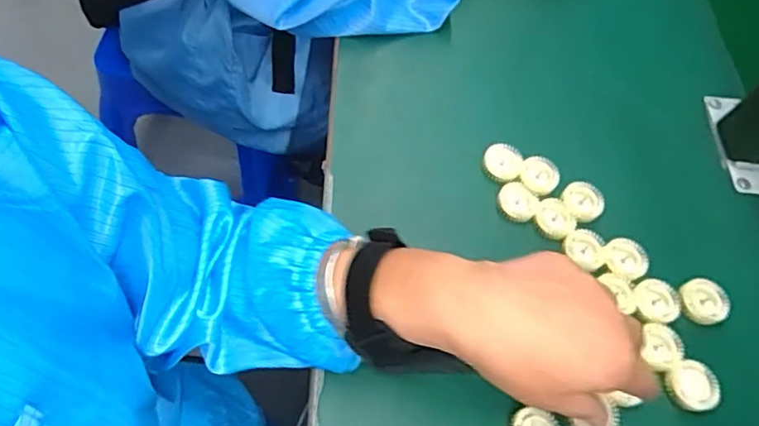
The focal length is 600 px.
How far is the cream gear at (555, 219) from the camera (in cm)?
47.9
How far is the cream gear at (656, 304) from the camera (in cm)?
44.8
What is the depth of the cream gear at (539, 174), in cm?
49.4
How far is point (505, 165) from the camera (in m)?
0.501
